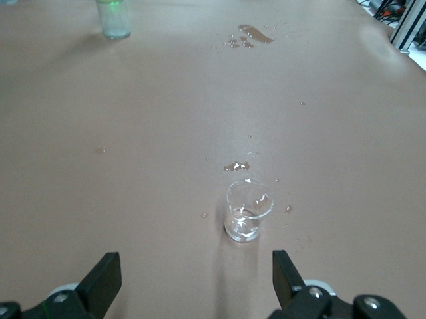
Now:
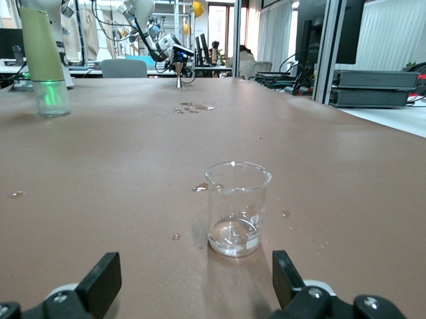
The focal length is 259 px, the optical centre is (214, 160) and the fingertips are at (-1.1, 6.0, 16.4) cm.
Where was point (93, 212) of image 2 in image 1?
[150, 180]
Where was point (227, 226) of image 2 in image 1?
[238, 219]
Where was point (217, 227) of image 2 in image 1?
[232, 217]
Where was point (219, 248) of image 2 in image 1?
[230, 233]
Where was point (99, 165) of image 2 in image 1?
[155, 122]
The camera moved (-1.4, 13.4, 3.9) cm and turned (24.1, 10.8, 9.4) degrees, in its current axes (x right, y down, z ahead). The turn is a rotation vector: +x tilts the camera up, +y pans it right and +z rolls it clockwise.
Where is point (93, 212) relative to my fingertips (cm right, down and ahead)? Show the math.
In image 1: (150, 180)
Lens distortion: small
Without the rotation = (150, 180) rotated by (-24.1, -10.8, -9.4) degrees = (96, 325)
Parallax in y = 325 − 212 = 113 px
Pixels from centre = 325 − 160 = 165 px
Depth = (focal length × move down − pixels from centre × move ahead) ÷ parallax = (259 × 13.4 − 165 × 3.9) ÷ 113 = (3470.6 − 643.5) ÷ 113 = 2827.1 ÷ 113 = 25.0 cm
Right of the camera = (x − centre x) × depth ÷ focal length = (93 − 214) × 25.0 ÷ 259 = -11.7 cm
Down from the camera = (y − centre y) × depth ÷ focal length = (212 − 160) × 25.0 ÷ 259 = 5.0 cm
Offset = (right, down, depth) − fingertips = (-11.7, 5.0, 25.0) − (-1.1, 6.0, 16.4) = (-10.6, -1.0, 8.6) cm
Is that point where the fingertips would close? no
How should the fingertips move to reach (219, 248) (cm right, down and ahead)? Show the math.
In image 1: (230, 233)
Lens distortion: small
Without the rotation = (230, 233) rotated by (-24.1, -10.8, -9.4) degrees = (204, 376)
Parallax in y = 376 − 248 = 128 px
Pixels from centre = 376 − 160 = 216 px
Depth = (focal length × move down − pixels from centre × move ahead) ÷ parallax = (259 × 13.4 − 216 × 3.9) ÷ 128 = (3470.6 − 842.4) ÷ 128 = 2628.2 ÷ 128 = 20.5 cm
Right of the camera = (x − centre x) × depth ÷ focal length = (219 − 214) × 20.5 ÷ 259 = 0.4 cm
Down from the camera = (y − centre y) × depth ÷ focal length = (248 − 160) × 20.5 ÷ 259 = 7.0 cm
Offset = (right, down, depth) − fingertips = (0.4, 7.0, 20.5) − (-1.1, 6.0, 16.4) = (1.5, 1.0, 4.1) cm
Is that point where the fingertips would close? no
